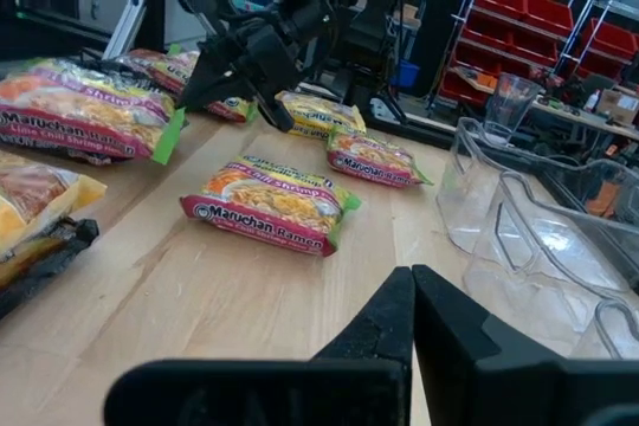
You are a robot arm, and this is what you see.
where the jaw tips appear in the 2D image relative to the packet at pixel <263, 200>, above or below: below
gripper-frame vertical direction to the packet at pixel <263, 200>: down
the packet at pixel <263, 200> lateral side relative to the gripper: left
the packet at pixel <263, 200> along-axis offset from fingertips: 21.0 cm
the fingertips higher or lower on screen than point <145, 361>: higher
